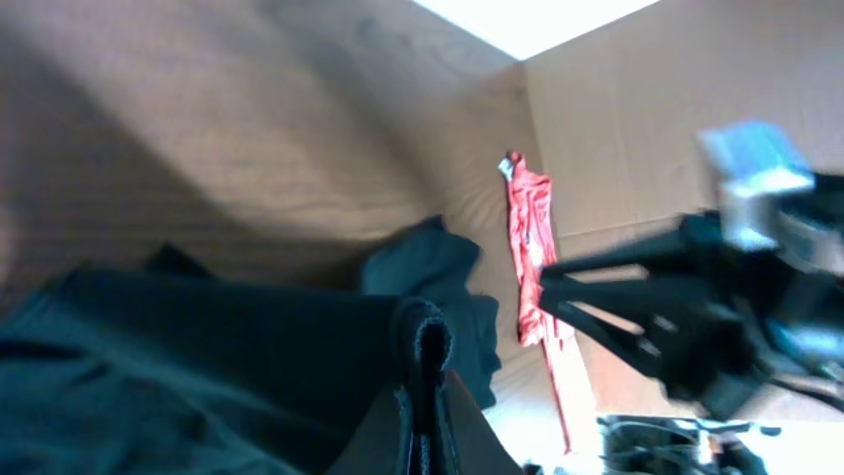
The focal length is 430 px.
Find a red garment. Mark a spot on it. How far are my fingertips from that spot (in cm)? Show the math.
Where the fingertips would meet: pixel (421, 389), depth ≈ 9.5 cm
Red garment: pixel (543, 329), depth ≈ 78.7 cm
Forward = object depth - fingertip depth = 78.7 - 9.5 = 69.2 cm
Right of the fingertips ≈ 21.9 cm
Down from the fingertips ≈ 13.4 cm
Total distance = sqrt(forward^2 + right^2 + down^2) = sqrt(69.2^2 + 21.9^2 + 13.4^2) = 73.8 cm
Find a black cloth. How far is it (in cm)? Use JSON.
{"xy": [148, 400], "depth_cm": 25.8}
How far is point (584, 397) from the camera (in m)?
0.900
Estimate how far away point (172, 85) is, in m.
0.321
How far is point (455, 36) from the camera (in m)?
0.724
